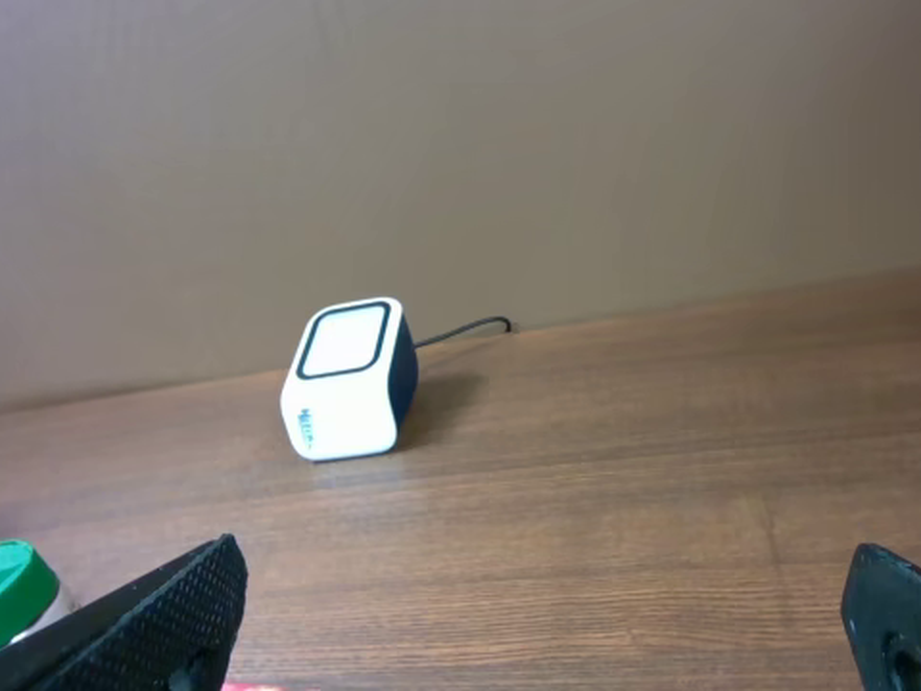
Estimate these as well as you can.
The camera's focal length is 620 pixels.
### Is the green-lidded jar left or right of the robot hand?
left

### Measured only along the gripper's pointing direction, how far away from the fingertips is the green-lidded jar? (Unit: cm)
13.9

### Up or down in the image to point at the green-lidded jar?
down

